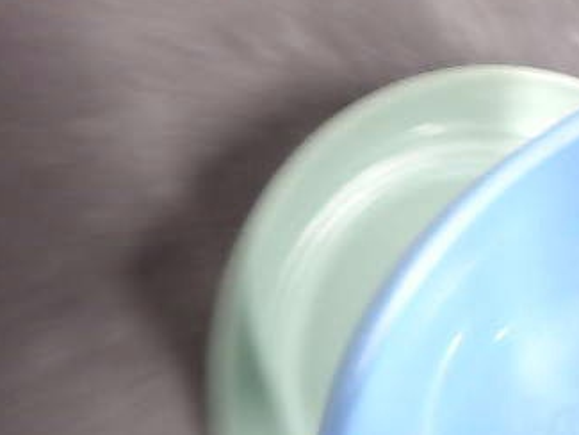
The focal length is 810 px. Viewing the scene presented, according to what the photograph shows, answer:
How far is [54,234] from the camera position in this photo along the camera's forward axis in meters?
0.240

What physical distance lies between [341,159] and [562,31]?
120 mm

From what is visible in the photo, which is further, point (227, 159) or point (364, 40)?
point (364, 40)

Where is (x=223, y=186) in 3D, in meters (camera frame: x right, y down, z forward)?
(-0.021, -0.010, 0.259)

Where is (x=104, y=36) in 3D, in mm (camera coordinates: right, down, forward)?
(-58, -56, 263)

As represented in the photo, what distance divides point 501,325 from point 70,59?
0.166 m

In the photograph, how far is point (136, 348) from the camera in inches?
9.29

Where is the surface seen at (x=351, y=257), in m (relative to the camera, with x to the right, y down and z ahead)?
(0.020, 0.013, 0.257)

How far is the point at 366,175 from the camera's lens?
259 mm

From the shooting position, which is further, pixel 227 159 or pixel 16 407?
pixel 227 159

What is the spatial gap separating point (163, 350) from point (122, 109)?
0.076 meters

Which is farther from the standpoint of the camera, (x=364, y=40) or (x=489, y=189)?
(x=364, y=40)

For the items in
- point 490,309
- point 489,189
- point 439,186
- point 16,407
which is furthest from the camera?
point 439,186

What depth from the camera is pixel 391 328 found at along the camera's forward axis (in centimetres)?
10.9

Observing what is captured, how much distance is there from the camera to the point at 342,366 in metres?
0.107

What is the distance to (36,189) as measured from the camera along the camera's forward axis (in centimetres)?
24.3

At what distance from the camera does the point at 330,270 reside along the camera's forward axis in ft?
0.828

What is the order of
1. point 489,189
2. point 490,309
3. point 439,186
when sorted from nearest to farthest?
1. point 489,189
2. point 490,309
3. point 439,186

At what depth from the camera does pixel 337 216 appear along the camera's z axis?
0.833 feet

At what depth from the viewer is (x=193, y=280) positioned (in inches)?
9.71

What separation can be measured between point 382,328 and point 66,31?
0.614 ft

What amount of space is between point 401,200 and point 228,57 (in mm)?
74
